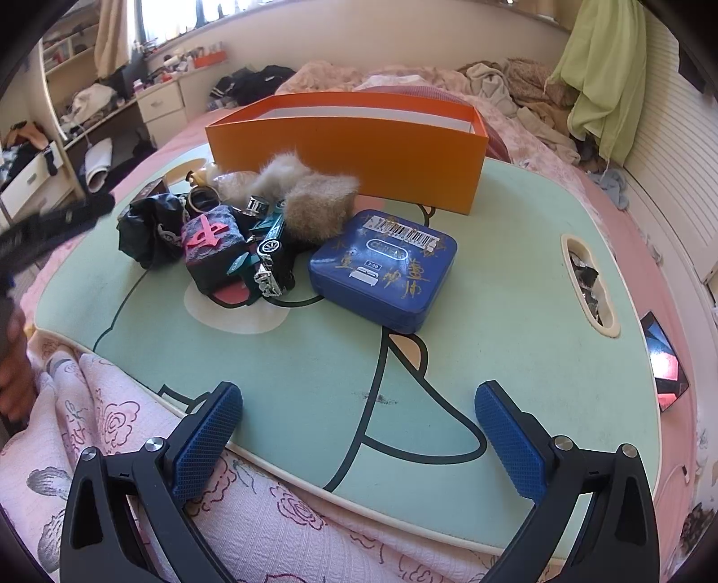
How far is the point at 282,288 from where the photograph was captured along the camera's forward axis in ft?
0.516

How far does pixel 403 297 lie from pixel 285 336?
0.064 meters

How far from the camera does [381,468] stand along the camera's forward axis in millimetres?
100

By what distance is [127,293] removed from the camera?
0.166m

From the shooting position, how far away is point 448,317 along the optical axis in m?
0.146

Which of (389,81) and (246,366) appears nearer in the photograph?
(246,366)

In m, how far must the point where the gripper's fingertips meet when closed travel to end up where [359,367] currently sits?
0.006

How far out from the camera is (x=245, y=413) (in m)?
0.115

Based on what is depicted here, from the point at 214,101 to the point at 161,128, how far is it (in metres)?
0.388

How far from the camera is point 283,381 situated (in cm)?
12.6

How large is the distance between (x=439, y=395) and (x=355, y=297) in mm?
63

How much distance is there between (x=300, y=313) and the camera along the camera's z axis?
0.150m

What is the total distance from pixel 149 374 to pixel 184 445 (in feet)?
0.312

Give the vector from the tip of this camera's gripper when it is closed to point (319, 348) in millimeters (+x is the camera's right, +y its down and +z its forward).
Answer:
(-21, -14, 7)

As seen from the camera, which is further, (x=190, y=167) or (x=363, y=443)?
(x=190, y=167)

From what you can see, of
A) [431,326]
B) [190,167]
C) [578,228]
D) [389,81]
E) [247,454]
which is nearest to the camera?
[247,454]

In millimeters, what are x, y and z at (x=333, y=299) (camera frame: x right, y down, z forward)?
(-14, -2, 149)

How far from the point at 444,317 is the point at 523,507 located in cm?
11.0

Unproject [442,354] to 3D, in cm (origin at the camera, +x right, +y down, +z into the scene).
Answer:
(4.2, 2.5, 13.2)

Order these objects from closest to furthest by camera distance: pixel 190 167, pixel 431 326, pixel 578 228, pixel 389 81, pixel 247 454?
1. pixel 247 454
2. pixel 431 326
3. pixel 578 228
4. pixel 190 167
5. pixel 389 81

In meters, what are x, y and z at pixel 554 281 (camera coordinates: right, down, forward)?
(0.139, -0.016, 0.161)

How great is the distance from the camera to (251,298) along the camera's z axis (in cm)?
15.7

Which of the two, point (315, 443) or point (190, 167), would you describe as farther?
point (190, 167)

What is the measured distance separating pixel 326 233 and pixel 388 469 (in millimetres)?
127

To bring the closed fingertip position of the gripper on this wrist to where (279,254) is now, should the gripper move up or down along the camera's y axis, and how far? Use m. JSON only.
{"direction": "up", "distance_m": 0.064}

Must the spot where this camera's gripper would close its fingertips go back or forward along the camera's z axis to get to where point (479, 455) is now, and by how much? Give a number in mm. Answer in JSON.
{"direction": "back", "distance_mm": 29}

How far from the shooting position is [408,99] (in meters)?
0.250
